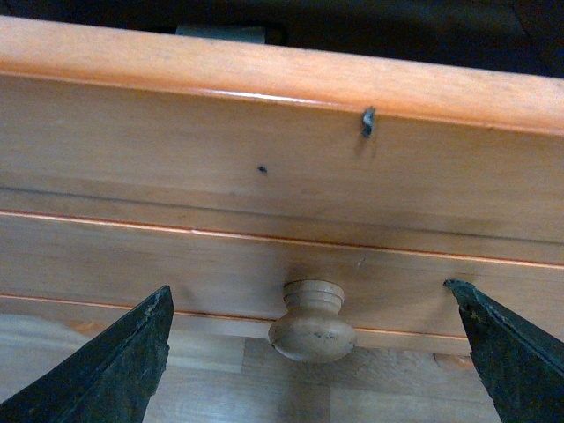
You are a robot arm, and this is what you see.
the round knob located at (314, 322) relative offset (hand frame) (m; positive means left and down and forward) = [0.00, 0.00, -0.01]
